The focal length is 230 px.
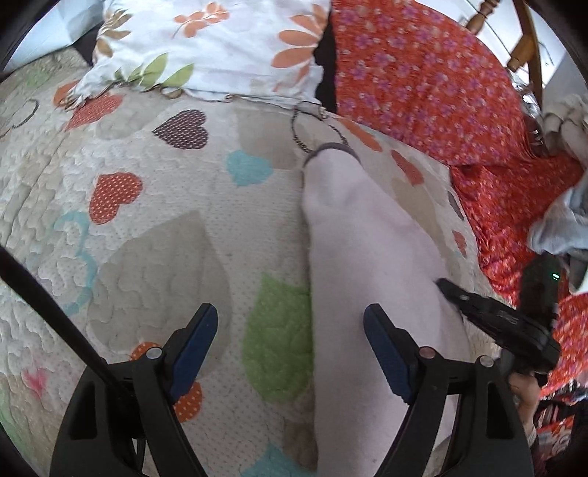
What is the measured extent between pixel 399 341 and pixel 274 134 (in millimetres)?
265

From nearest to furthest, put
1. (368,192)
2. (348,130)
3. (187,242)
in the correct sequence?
1. (187,242)
2. (368,192)
3. (348,130)

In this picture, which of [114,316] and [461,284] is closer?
[114,316]

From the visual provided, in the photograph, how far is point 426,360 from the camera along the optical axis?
0.201ft

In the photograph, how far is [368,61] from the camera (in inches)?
12.10

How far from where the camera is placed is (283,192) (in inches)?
8.71

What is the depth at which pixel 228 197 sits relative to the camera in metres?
0.20

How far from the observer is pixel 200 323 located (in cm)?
8.6

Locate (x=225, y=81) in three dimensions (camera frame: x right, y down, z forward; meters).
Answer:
(-0.093, -0.231, 0.246)

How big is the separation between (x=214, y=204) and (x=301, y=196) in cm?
8.8

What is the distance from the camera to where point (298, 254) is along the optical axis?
19.3 cm

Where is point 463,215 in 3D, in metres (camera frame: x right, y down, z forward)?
(0.403, -0.068, 0.412)

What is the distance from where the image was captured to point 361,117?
0.42m

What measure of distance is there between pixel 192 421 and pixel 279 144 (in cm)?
28.6

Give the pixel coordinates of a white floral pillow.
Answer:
[206, 48]

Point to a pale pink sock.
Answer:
[360,242]

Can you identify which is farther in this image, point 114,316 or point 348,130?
point 348,130

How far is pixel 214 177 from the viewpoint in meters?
0.20

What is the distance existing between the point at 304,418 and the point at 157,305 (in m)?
0.13

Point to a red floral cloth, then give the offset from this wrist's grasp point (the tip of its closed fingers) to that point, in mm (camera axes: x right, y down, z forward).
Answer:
(434, 81), offset (306, -386, 182)

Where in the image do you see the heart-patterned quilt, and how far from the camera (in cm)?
(154,228), 15.7 cm
